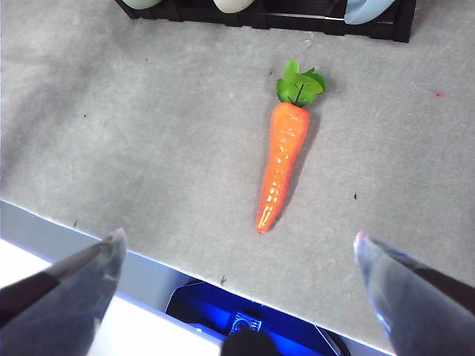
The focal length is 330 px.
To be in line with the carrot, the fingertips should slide 5.7 centimetres right.
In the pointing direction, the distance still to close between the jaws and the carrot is 24.2 centimetres.
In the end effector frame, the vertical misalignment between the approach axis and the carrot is 3.2 centimetres up.
